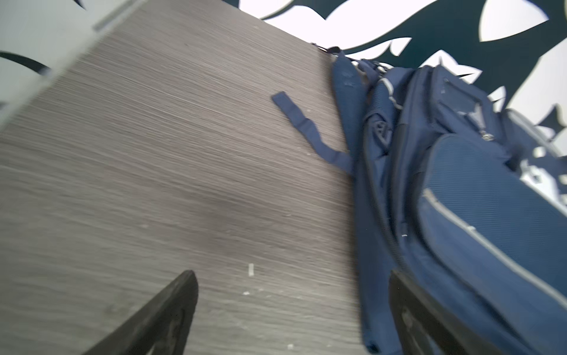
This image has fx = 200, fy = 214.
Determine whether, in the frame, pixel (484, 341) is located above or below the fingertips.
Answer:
below
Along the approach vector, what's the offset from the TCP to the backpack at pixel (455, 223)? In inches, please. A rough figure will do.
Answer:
about 3 in
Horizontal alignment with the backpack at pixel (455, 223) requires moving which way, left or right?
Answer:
right
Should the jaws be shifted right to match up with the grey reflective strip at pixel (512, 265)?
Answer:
yes
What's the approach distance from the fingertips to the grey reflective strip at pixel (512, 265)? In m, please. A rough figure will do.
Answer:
about 0.07 m
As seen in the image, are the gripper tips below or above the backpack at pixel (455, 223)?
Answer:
below
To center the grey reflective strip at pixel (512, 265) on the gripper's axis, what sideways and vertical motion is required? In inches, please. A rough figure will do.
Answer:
right 8 in, then down 3 in
